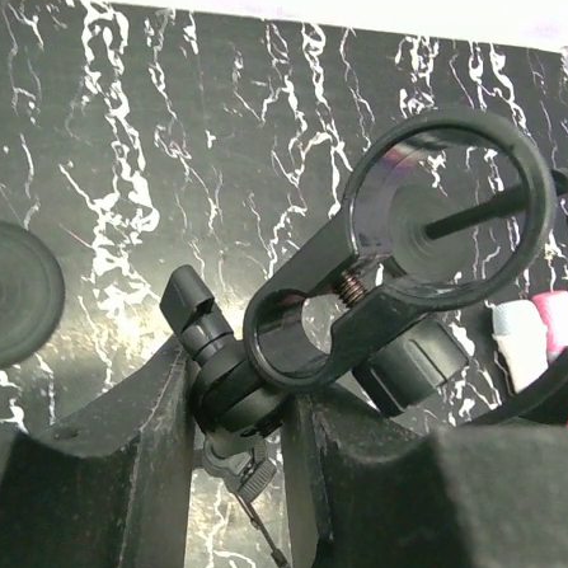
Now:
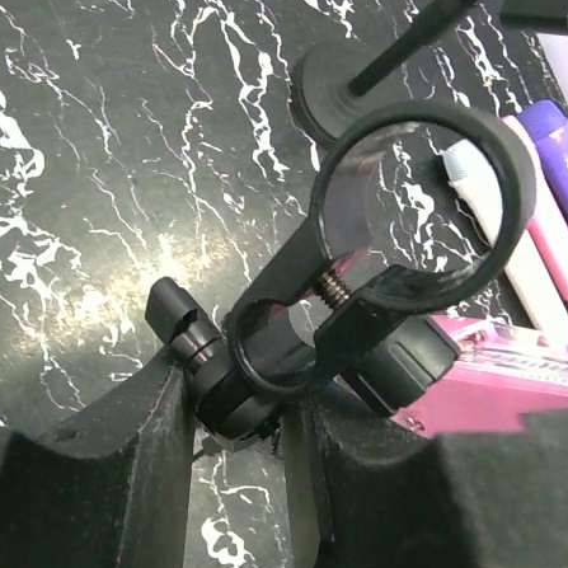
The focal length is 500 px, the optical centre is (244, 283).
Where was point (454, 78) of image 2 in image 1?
[519, 244]
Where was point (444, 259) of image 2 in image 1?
[471, 402]
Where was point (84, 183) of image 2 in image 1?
[183, 247]
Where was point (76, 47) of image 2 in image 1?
[211, 138]
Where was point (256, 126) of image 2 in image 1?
hidden
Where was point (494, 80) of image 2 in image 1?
[555, 256]
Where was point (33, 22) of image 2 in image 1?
[185, 111]
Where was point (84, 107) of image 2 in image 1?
[203, 186]
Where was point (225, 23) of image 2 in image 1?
[335, 149]
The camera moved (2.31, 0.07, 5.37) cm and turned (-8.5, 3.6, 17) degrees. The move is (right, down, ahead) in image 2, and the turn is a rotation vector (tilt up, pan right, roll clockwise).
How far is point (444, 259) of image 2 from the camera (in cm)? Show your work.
Match in image 1: (471, 402)
Lens distortion: small
Corrected for the turn = (471, 402) rotated by (8.5, -3.6, -17) degrees = (445, 261)
Parallax in y = 261 − 259 = 2 px, too small to triangulate
Depth ≈ 48.1 cm
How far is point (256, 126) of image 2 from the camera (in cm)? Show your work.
Match in image 1: hidden, so can't triangulate
Depth ≈ 42.7 cm
